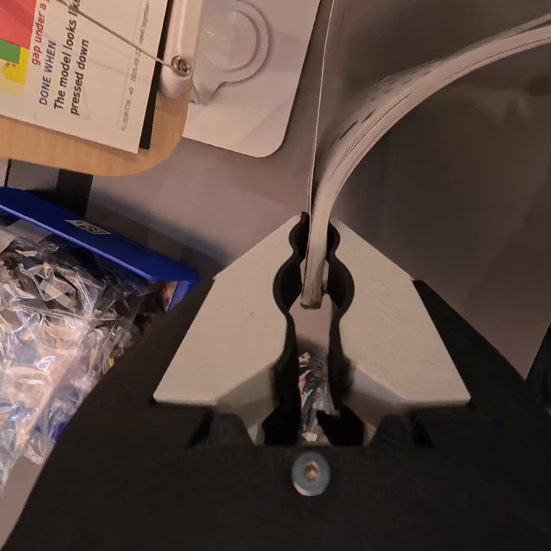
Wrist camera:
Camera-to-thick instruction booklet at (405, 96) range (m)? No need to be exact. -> 0.11 metres.
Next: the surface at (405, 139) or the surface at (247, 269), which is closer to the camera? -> The surface at (247, 269).
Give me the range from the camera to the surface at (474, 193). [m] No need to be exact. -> 0.32 metres.
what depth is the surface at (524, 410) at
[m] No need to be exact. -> 0.06 metres.
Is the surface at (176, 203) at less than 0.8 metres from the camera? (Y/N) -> Y.
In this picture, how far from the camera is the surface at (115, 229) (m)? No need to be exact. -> 0.43 metres.
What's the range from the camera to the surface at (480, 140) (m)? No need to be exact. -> 0.31 metres.
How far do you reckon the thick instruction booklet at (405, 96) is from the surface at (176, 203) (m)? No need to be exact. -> 0.34 metres.
